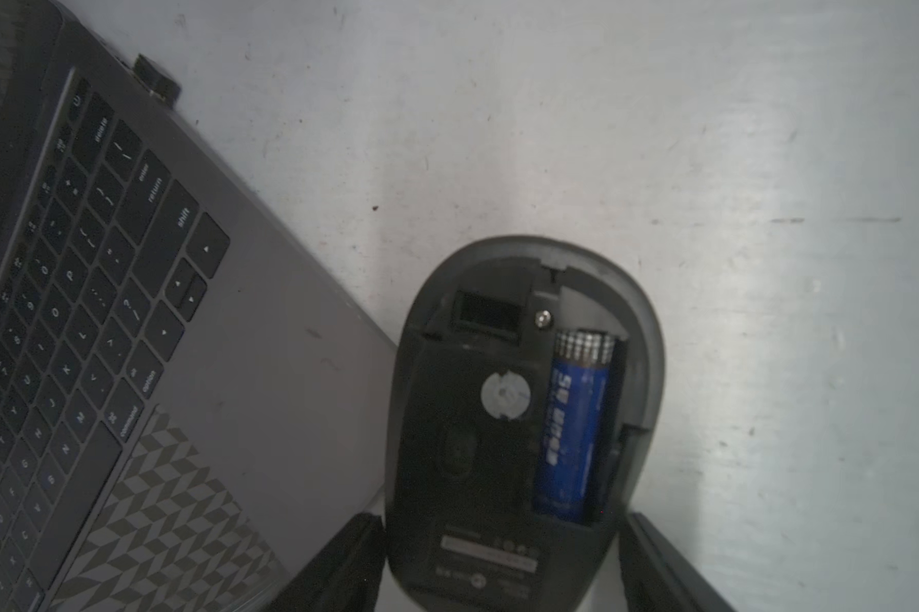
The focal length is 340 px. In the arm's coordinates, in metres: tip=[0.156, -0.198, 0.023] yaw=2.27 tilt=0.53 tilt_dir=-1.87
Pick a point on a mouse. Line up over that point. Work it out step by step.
Mouse: at (471, 450)
Spot straight below the gripper: (468, 510)
Gap right in the image ~ 0.005 m
Gap up in the image ~ 0.021 m
Image right, in the arm's axes = (cos(yaw), sin(yaw)) = (cos(2.27), sin(2.27)) = (-0.644, 0.765)
Image up, in the arm's axes = (-sin(yaw), cos(yaw)) = (-0.765, -0.644)
Move = gap right * image right + gap up * image up = 0.005 * (-0.644, 0.765) + 0.021 * (-0.765, -0.644) = (-0.019, -0.010) m
Target = tip + move = (0.156, -0.198) + (-0.019, -0.010) = (0.137, -0.208) m
Length of the move = sqrt((-0.019)**2 + (-0.010)**2) = 0.021 m
Lined up before moving (within 0.02 m)? 0.021 >= 0.02, so no
